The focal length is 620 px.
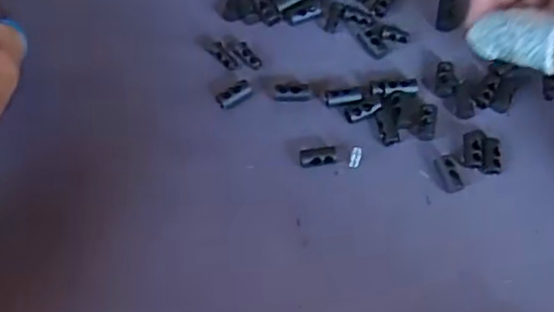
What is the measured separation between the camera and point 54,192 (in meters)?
0.294

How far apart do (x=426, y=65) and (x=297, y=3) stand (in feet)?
0.259

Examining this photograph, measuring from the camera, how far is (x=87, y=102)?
0.310m

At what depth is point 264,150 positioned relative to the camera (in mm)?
315

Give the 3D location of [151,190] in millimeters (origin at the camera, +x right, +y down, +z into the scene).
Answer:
(-60, 17, 303)

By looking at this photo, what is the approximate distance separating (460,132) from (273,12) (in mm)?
120

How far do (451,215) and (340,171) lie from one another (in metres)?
0.059

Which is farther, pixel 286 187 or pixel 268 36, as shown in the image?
pixel 268 36

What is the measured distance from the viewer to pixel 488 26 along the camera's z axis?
28.5 centimetres

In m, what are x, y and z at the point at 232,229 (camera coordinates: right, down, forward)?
(-0.021, 0.036, 0.301)

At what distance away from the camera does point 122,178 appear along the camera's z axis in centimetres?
30.2

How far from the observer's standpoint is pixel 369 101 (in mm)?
322

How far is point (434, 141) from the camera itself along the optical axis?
1.055 feet

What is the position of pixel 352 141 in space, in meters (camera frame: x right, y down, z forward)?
(0.038, -0.007, 0.318)

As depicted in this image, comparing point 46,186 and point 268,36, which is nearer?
point 46,186

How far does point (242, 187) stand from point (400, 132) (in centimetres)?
8.5

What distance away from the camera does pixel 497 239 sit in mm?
301

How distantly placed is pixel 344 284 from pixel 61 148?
0.149 metres

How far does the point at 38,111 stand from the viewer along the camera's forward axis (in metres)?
0.300

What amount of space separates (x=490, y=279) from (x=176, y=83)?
0.184 meters

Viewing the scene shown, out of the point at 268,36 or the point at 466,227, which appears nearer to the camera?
the point at 466,227
